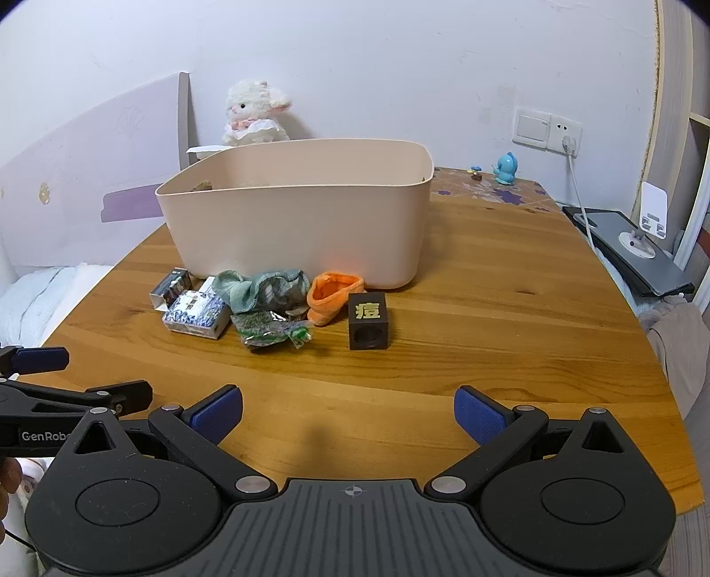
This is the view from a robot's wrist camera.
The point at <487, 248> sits 42 cm from the camera.
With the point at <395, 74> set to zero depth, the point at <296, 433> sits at -36 cm.
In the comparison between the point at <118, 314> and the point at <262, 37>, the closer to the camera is the point at <118, 314>.
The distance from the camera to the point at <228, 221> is 30 cm.
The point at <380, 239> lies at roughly 30 cm from the camera.
